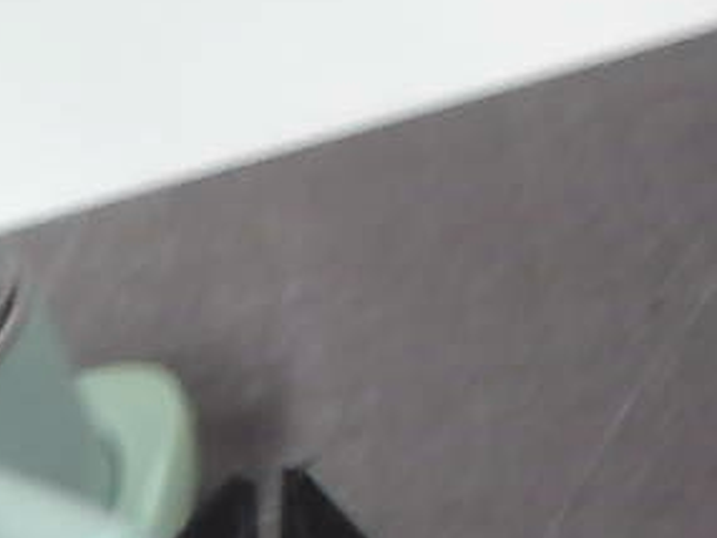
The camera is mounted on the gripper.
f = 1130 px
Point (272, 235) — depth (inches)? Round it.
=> 26 in.
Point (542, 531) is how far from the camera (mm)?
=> Approximately 407 mm.
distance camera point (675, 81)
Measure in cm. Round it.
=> Maybe 68 cm.
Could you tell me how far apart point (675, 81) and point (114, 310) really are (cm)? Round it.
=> approx 35 cm
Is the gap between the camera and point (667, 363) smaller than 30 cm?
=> No
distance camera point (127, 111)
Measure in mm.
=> Somewhere near 755 mm.
